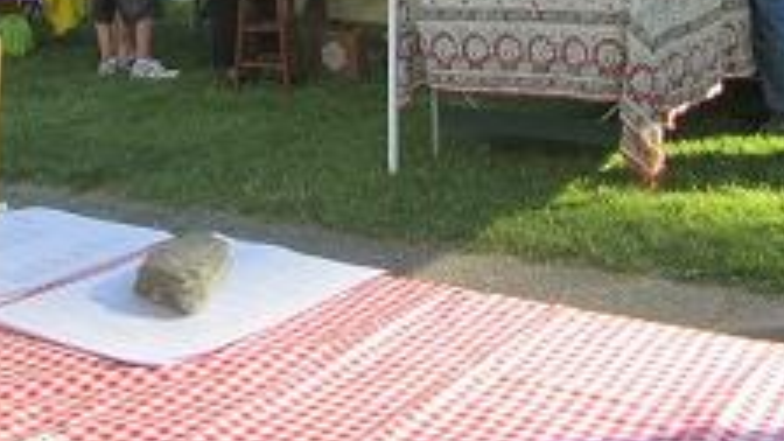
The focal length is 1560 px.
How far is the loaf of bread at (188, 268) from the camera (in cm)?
284.0
